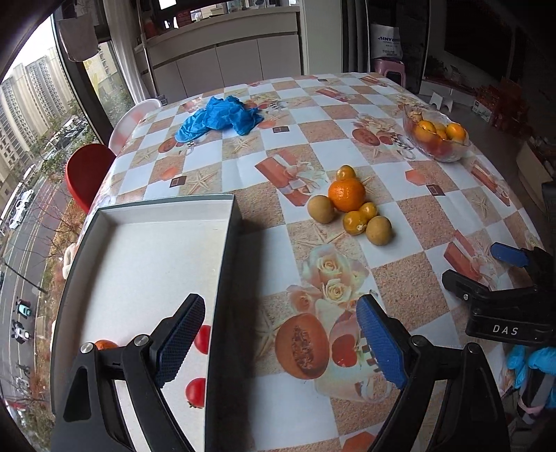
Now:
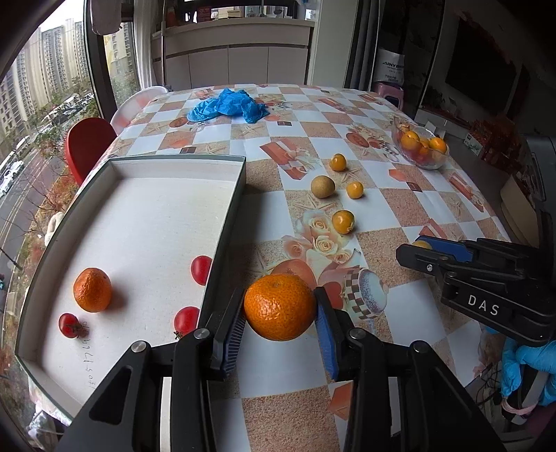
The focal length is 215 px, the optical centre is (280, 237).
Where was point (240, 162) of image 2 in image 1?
[229, 200]
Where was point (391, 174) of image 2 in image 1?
[408, 177]
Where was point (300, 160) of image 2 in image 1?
[302, 177]
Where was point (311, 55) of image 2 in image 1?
[303, 41]
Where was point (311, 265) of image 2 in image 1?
[321, 318]
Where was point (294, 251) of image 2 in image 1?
[301, 303]
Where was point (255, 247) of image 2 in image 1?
[258, 302]
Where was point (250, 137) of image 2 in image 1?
[243, 154]
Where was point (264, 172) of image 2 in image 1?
[262, 201]
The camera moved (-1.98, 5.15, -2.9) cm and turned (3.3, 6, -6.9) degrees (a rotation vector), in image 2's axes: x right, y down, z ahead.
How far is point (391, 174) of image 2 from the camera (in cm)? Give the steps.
Match in image 1: (408, 177)
Lens distortion: too large to triangulate
Depth: about 28.6 cm
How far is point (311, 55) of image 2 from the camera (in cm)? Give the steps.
Match in image 1: (303, 41)
Lens distortion: too large to triangulate
Depth: about 111.7 cm
